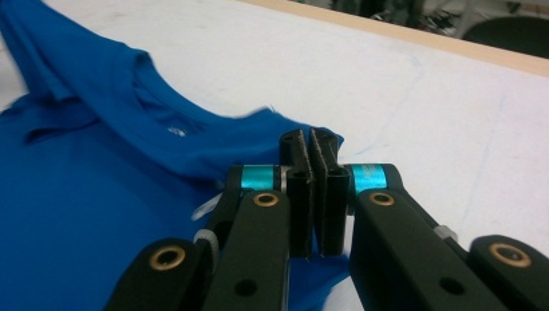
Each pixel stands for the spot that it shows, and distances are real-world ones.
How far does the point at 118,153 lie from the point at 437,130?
0.253 meters

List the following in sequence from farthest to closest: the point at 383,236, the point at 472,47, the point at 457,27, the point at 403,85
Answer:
the point at 457,27
the point at 472,47
the point at 403,85
the point at 383,236

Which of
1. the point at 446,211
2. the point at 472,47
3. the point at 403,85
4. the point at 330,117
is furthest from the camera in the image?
the point at 472,47

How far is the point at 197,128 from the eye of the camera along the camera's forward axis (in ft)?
0.733

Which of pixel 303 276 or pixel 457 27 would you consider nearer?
pixel 303 276

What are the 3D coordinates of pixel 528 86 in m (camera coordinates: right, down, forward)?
(0.229, -0.062, 0.260)

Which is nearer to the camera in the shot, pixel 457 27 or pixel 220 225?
pixel 220 225

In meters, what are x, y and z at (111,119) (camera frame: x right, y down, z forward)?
(-0.122, -0.027, 0.218)

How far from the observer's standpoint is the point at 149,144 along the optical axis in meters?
0.211

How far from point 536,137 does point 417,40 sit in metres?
0.168

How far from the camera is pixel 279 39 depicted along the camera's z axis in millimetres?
350

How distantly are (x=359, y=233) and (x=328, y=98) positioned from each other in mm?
207

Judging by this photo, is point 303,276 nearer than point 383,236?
No

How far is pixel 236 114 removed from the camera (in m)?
0.257

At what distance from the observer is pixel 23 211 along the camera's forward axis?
198 millimetres

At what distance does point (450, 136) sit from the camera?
224 mm

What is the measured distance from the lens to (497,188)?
189mm

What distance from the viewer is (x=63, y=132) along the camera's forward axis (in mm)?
252

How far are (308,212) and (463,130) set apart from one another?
0.200 metres

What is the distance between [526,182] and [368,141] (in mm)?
105

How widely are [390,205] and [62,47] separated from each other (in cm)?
25.8

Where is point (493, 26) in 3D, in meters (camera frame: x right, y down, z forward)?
(0.624, -0.368, 0.819)

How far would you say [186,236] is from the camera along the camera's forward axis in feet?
0.582
